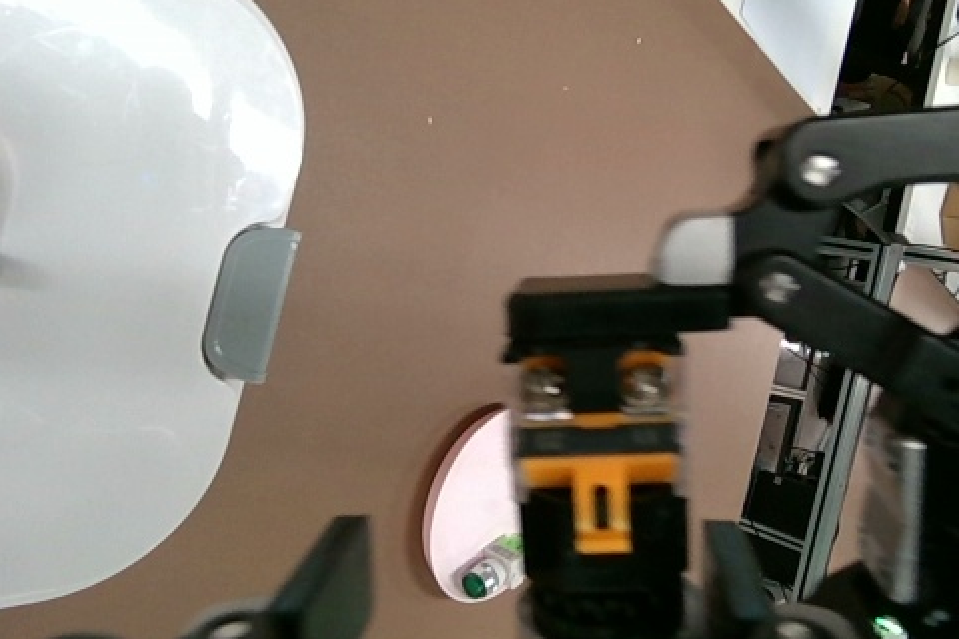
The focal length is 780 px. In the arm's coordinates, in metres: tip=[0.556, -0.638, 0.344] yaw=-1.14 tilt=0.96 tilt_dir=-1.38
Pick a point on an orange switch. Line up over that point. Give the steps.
Orange switch: at (601, 541)
Spot straight below the gripper: (532, 578)
Offset right in the picture ≈ -0.005 m (measured in the arm's xy plane; from this camera angle, the point appears right of the landing spot)
Offset up in the picture ≈ 0.021 m
Picture right, in the arm's axes = (cos(yaw), sin(yaw)) = (cos(-1.14), sin(-1.14)) = (0.418, -0.909)
Picture up, in the arm's axes = (-sin(yaw), cos(yaw)) = (0.909, 0.418)
Move = offset right × picture right + offset up × picture up = -0.005 × (0.418, -0.909) + 0.021 × (0.909, 0.418) = (0.017, 0.013) m
Goal = tip + move = (0.556, -0.638) + (0.017, 0.013) = (0.573, -0.625) m
Length of the move = √(0.017² + 0.013²) = 0.021 m
Lined up before moving (within 0.02 m)? 0.021 ≥ 0.02, so no
